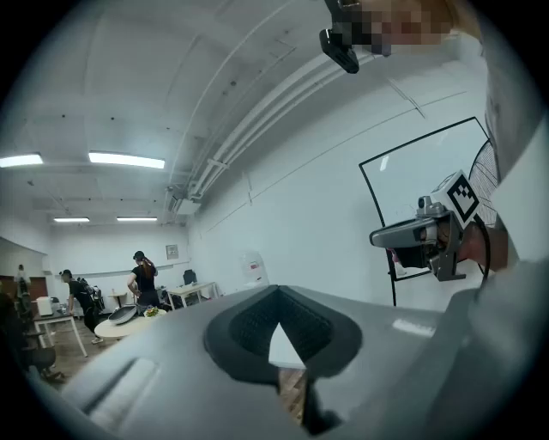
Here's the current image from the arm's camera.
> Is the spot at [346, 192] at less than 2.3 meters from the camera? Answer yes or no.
yes
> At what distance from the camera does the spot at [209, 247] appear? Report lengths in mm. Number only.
3181
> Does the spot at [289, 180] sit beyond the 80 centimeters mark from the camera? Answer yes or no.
yes
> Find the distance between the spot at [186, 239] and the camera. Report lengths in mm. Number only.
4628
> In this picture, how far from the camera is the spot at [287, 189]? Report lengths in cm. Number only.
162.0
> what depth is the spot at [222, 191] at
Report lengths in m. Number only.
2.712
